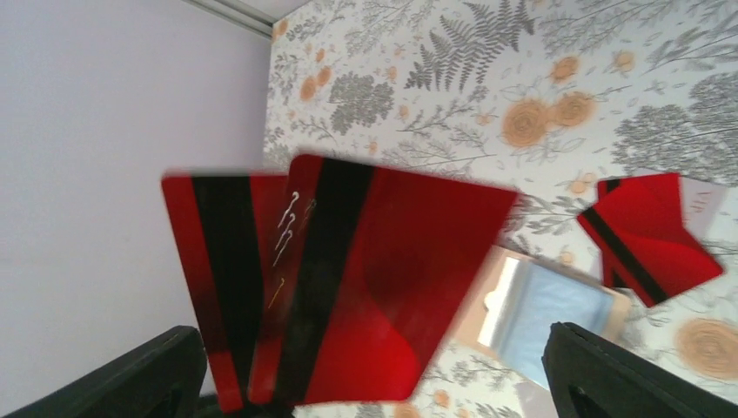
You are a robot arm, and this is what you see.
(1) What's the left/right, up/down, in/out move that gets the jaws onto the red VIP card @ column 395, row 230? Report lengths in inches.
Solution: 0.1 in to the right; 1.2 in up; 0.2 in forward.
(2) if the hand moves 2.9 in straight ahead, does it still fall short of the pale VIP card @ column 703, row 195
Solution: Yes.
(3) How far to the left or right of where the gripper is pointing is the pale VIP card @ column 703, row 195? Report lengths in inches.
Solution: 8.9 in to the right.
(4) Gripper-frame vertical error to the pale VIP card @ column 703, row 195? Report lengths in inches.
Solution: 1.1 in down.
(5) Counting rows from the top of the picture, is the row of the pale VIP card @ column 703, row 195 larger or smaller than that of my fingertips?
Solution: Smaller.
